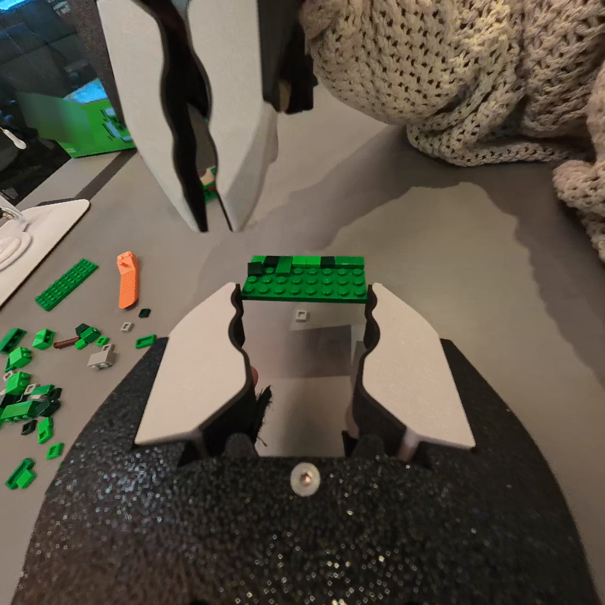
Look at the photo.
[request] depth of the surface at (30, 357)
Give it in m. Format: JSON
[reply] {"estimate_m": 0.229}
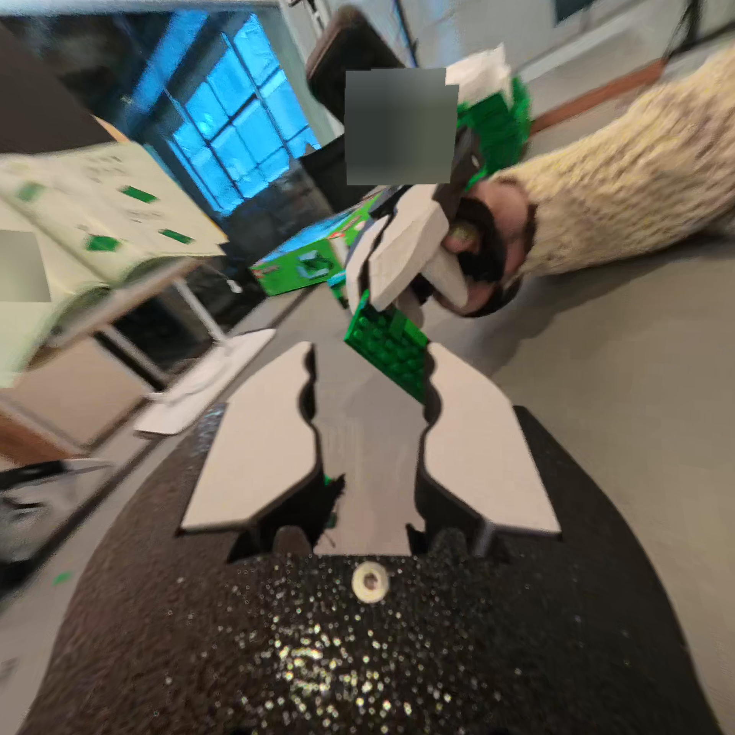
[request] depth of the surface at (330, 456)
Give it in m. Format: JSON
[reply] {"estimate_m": 0.238}
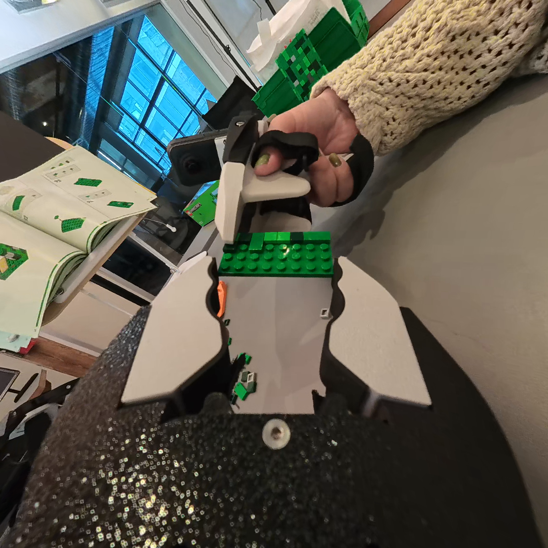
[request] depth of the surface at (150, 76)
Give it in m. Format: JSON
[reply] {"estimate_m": 4.044}
